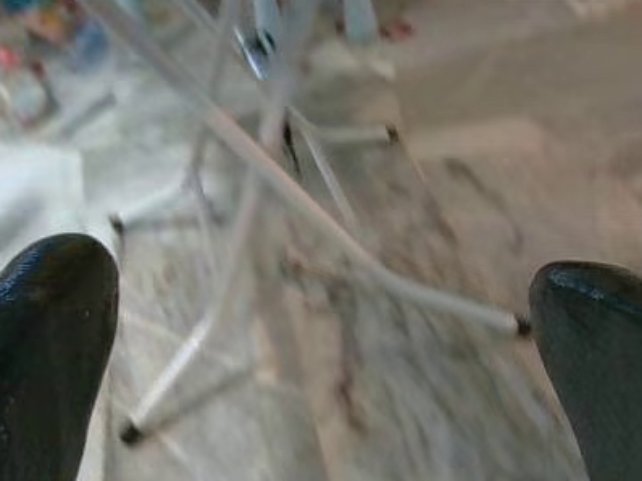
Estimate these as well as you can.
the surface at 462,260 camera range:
114.9 cm.
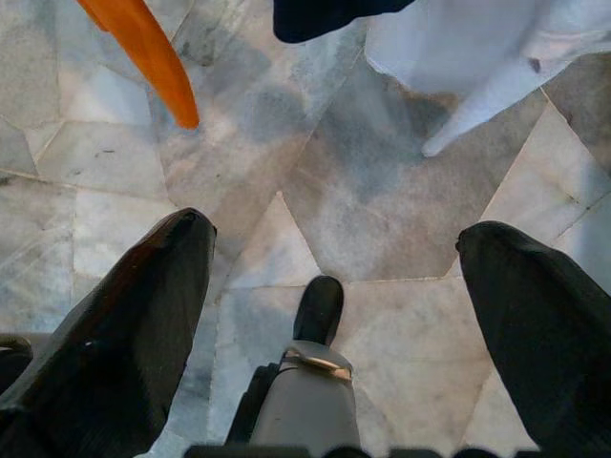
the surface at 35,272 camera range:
69.8 cm.
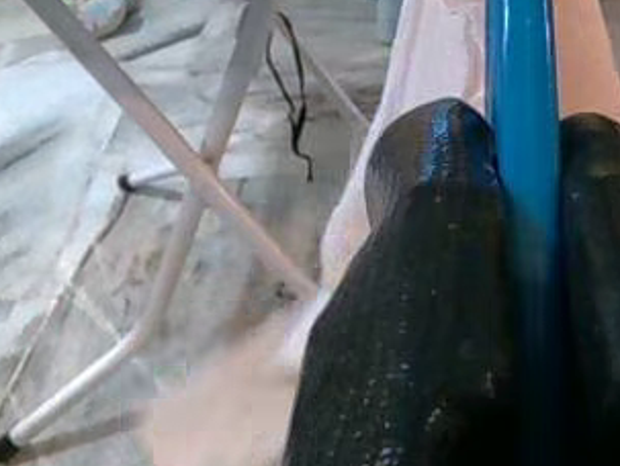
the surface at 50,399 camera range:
109.1 cm.
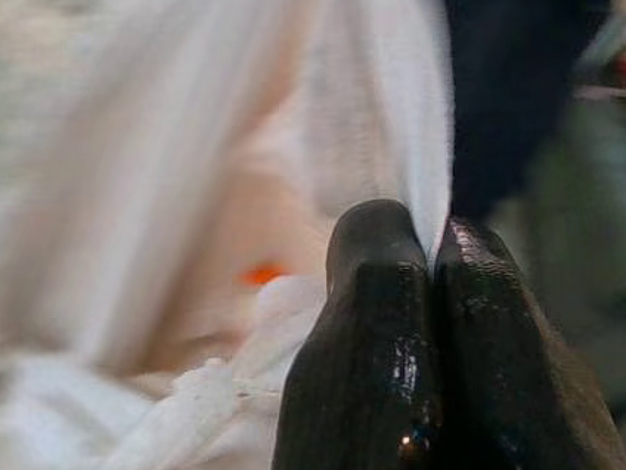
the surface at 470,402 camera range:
5.8 cm.
